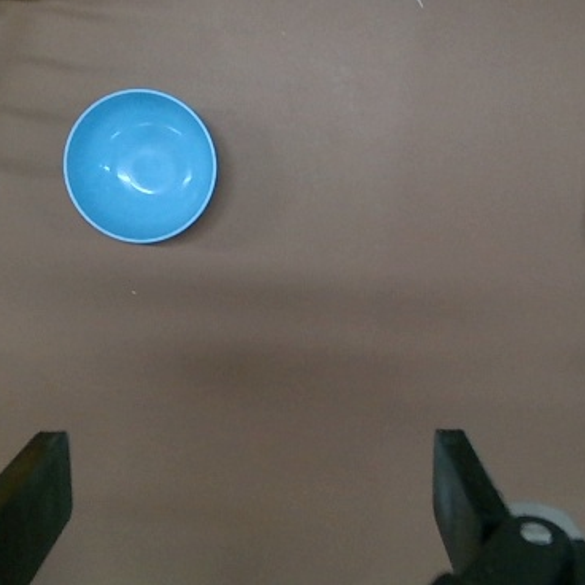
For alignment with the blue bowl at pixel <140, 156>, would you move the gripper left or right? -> It's left for the blue bowl at pixel <140, 156>.
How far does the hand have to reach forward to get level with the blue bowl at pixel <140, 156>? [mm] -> Close to 416 millimeters.
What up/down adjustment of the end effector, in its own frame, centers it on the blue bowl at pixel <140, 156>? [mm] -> You'd move 76 millimeters up.
